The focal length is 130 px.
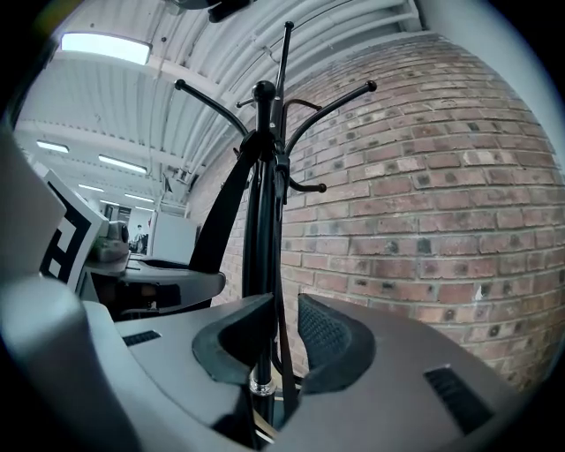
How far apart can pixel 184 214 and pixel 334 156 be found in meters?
3.18

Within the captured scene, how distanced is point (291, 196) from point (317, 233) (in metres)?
0.21

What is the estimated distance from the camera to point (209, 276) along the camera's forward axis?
0.371 ft

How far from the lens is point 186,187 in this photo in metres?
2.91

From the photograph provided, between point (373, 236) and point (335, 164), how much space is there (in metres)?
0.29

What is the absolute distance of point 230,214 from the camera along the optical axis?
0.14 m

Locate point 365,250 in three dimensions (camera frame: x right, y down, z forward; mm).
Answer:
(231, 66, 341)

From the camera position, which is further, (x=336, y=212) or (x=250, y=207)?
(x=336, y=212)

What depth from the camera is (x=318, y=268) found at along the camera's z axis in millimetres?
432

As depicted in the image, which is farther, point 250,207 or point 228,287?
point 228,287

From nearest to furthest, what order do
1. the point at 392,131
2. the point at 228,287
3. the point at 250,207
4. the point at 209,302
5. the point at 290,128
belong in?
1. the point at 209,302
2. the point at 250,207
3. the point at 392,131
4. the point at 290,128
5. the point at 228,287

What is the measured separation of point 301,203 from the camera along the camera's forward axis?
527 millimetres

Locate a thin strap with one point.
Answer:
[280,292]

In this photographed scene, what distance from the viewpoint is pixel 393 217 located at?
303 mm

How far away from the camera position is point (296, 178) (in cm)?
57.0

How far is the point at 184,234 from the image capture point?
1408 millimetres

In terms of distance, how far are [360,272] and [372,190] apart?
0.24 meters

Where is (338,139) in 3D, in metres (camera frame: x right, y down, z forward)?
(0.214, -0.345, 0.453)
